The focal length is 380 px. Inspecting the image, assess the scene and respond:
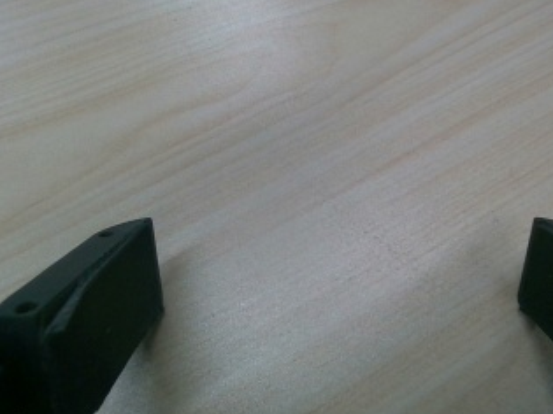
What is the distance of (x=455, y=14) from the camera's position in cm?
14.9

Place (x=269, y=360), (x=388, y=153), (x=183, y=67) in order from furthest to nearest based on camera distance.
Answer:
(x=183, y=67) > (x=388, y=153) > (x=269, y=360)

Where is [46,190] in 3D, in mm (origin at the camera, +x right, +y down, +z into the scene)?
(-72, -5, 124)

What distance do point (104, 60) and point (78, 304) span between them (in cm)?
11.7

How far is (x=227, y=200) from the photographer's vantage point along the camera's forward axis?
118 millimetres

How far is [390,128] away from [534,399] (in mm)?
86

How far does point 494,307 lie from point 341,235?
4.6 centimetres

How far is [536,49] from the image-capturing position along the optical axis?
0.454 ft

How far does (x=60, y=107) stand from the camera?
5.47 inches

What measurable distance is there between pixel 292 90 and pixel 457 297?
0.286 ft

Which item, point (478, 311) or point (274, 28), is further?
point (274, 28)

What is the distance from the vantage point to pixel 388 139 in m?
0.124

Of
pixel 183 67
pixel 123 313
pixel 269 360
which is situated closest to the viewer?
pixel 123 313

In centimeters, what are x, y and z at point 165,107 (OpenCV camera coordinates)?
(-3.8, -3.5, 13.6)

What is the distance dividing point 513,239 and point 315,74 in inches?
3.40

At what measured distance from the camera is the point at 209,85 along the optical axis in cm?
14.0

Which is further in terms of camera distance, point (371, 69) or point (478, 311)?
point (371, 69)

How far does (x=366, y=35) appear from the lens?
14.7cm

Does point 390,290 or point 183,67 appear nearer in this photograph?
point 390,290

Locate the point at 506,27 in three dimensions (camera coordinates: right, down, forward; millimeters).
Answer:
(91, -72, 145)

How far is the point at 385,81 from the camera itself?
13.6 centimetres

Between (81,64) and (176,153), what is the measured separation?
0.193ft

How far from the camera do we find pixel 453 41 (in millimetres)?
143
